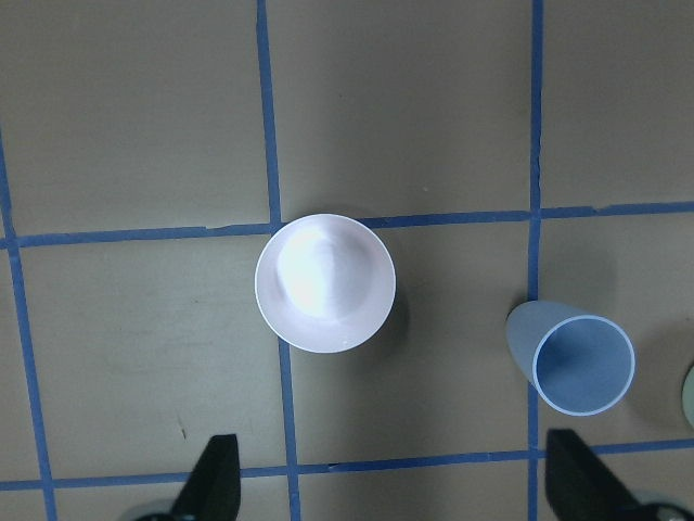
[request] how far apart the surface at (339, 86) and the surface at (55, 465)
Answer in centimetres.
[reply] Approx. 45.2 cm
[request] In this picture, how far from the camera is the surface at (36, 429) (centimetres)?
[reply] Approx. 48.3 cm
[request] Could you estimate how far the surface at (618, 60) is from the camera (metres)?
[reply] Approx. 0.449 m
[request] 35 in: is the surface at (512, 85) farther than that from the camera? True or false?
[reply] False
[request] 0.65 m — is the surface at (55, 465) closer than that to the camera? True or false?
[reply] True
